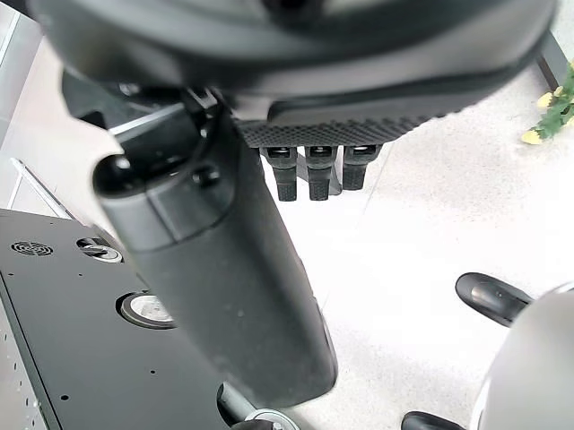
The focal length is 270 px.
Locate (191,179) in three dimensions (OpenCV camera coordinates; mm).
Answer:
(-19, -9, 55)

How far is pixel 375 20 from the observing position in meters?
0.04

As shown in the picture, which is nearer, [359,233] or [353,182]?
[353,182]

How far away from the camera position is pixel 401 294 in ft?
1.87

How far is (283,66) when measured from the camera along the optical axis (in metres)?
0.05

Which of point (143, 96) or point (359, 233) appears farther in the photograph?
point (359, 233)

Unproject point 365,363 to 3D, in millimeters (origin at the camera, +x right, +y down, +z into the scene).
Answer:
(166, 298, 570)

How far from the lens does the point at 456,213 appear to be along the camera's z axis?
0.54 metres

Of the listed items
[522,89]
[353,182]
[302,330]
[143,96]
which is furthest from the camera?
[522,89]

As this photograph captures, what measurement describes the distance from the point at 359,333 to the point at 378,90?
0.62 meters

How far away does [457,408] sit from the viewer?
0.50 metres

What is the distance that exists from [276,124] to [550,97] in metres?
0.63

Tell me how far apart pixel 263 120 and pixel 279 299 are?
48 mm

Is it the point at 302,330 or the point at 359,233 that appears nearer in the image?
the point at 302,330

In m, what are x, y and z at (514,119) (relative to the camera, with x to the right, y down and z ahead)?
(0.414, -0.188, 0.489)

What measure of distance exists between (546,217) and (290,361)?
0.61 metres

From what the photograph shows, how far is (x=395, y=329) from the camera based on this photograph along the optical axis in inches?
22.26

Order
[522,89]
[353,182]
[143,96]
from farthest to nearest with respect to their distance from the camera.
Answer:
[522,89] → [353,182] → [143,96]

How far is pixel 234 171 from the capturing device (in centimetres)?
6.1

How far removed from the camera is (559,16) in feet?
1.39

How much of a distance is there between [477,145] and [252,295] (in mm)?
610

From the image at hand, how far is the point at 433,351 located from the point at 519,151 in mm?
409

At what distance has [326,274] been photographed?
651mm
